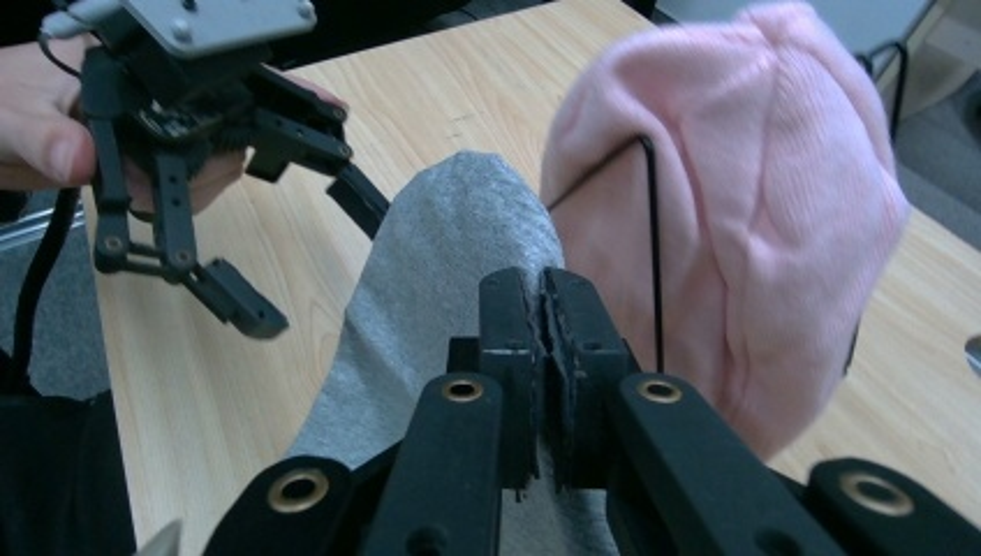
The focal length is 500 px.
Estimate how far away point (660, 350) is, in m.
0.229
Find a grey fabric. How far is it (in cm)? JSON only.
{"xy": [406, 309], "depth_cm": 16.3}
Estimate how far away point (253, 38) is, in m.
0.200
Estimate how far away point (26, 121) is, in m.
0.184
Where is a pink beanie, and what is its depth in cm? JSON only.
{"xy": [748, 93], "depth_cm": 16.0}
